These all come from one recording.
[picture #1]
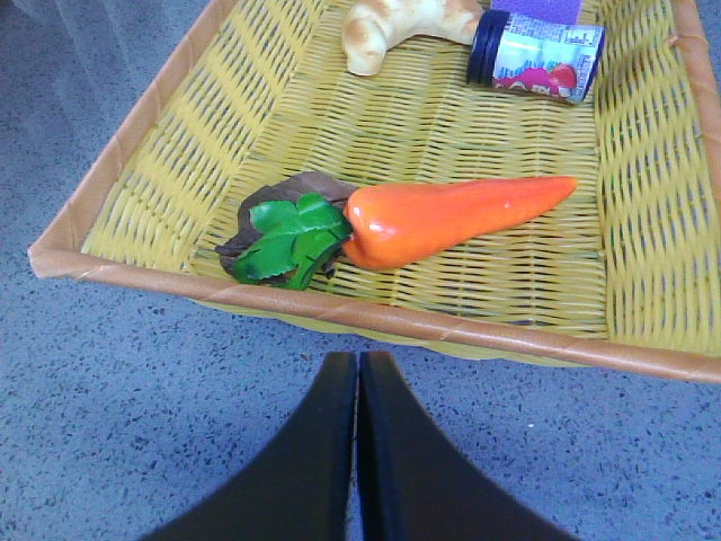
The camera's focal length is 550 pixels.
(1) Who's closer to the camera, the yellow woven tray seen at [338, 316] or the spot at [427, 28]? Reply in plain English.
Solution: It's the yellow woven tray seen at [338, 316].
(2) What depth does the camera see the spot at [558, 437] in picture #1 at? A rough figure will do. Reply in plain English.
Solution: The depth is 254 millimeters.
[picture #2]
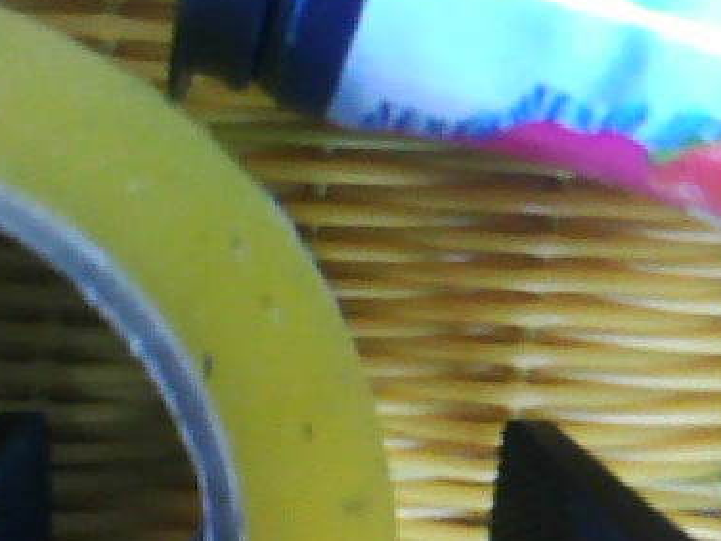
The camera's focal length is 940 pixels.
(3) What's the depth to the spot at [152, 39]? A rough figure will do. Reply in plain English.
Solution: The spot at [152, 39] sits about 130 millimeters away.
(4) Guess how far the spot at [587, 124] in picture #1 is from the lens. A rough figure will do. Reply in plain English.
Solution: I'd say 365 millimeters.
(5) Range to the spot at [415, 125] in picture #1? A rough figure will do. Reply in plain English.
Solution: It's 366 millimeters away.
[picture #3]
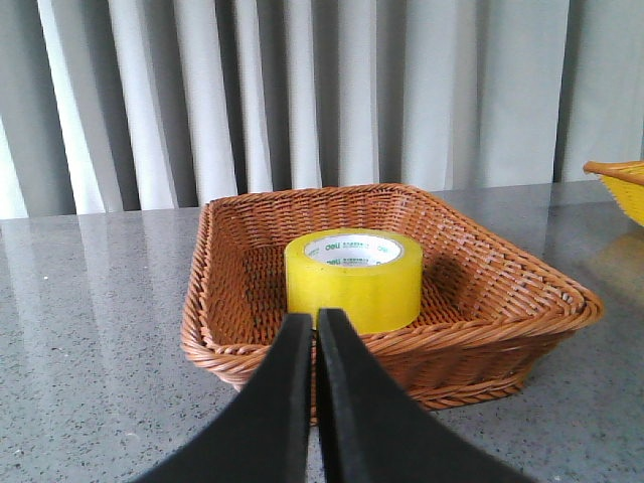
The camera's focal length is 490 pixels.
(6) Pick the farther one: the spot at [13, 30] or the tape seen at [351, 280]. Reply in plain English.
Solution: That would be the spot at [13, 30].
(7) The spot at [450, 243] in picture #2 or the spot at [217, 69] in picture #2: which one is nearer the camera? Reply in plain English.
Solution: The spot at [217, 69] in picture #2 is nearer the lens.
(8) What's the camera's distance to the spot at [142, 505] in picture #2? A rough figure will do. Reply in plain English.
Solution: About 141 millimeters from the camera.
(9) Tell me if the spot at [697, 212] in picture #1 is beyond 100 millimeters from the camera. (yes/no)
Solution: Yes
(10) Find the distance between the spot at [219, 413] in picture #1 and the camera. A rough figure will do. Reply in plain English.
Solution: That's 264 millimeters.
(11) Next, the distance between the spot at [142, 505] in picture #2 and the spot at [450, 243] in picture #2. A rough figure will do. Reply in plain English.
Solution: About 61 millimeters.
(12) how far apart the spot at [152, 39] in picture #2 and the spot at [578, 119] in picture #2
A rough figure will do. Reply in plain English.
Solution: Approximately 62 millimeters.
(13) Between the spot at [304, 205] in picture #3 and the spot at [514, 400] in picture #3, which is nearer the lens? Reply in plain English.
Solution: The spot at [514, 400] in picture #3 sits closer.
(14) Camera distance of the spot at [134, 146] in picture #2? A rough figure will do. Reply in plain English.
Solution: Around 90 millimeters.
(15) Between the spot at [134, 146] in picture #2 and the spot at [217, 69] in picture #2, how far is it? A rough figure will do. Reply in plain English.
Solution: roughly 17 millimeters
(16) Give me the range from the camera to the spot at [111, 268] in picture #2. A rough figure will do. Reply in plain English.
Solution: Maybe 88 millimeters.
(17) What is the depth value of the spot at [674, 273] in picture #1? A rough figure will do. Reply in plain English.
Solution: Somewhere near 248 millimeters.
